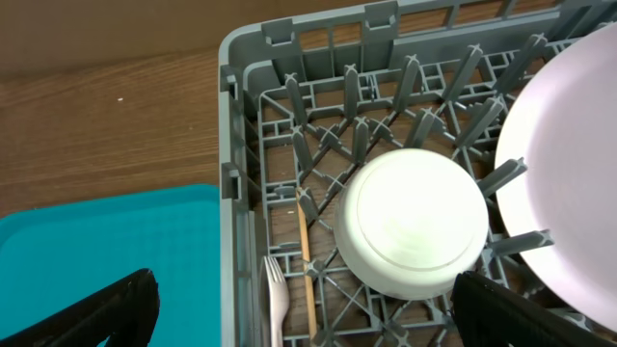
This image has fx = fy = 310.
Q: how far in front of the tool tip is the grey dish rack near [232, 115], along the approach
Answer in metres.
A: 0.192 m ahead.
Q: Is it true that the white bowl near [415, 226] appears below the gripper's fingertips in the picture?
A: No.
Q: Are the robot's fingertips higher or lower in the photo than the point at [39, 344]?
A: The robot's fingertips are higher in the photo.
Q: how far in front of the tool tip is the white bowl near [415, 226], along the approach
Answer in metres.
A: 0.107 m ahead.
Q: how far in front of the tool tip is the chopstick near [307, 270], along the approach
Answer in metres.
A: 0.142 m ahead.
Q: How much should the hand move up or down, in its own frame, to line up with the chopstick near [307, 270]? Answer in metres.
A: The TCP, moving up or down in gripper coordinates to center on the chopstick near [307, 270], needs to go 0.122 m down.
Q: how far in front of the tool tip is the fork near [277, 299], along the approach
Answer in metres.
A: 0.122 m ahead.
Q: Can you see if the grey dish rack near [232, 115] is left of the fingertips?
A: Yes
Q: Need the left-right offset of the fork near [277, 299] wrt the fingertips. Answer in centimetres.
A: That's 2.5 cm to the left.
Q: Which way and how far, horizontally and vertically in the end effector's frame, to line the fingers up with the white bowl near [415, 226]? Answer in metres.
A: You'd move 0.075 m to the right and 0.051 m down.
